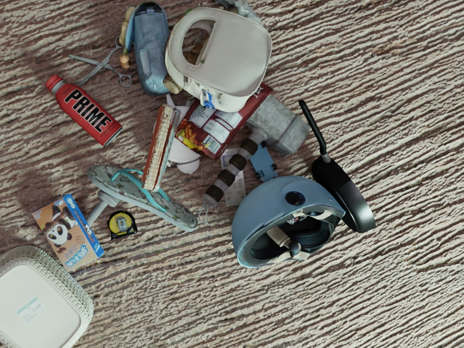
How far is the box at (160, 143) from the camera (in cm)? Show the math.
Edge pixels: (171, 106), (149, 191)
True size ≈ 18.3 cm
Apparent size = sqrt((171 - 149)^2 + (191 - 106)^2) = 88 px
Focal length ≈ 440 px
Depth = focal length * true size / apparent size = 440 * 18.3 / 88 = 91.5 cm
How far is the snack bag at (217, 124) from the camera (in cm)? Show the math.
Edge pixels: (263, 83), (205, 156)
True size ≈ 19.7 cm
Apparent size = sqrt((263 - 205)^2 + (156 - 83)^2) = 93 px
Depth = focal length * true size / apparent size = 440 * 19.7 / 93 = 93.2 cm
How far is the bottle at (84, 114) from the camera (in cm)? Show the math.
Edge pixels: (48, 78), (114, 137)
True size ≈ 19.0 cm
Apparent size = sqrt((114 - 48)^2 + (137 - 78)^2) = 89 px
Depth = focal length * true size / apparent size = 440 * 19.0 / 89 = 93.9 cm
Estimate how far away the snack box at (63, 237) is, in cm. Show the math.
Edge pixels: (50, 203), (85, 263)
True size ≈ 15.0 cm
Apparent size = sqrt((85 - 50)^2 + (263 - 203)^2) = 69 px
Depth = focal length * true size / apparent size = 440 * 15.0 / 69 = 95.7 cm
